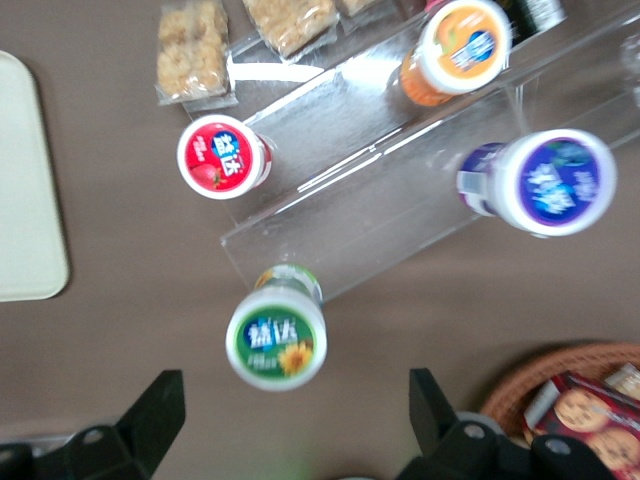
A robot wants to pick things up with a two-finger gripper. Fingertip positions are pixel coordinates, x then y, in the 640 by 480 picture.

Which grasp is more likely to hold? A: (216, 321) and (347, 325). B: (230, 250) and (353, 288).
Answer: A

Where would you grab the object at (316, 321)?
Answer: [[220, 306], [342, 341]]

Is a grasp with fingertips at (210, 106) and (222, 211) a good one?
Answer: Yes

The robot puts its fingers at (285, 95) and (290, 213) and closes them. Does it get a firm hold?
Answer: No

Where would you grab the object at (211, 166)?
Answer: [[222, 210], [236, 106]]

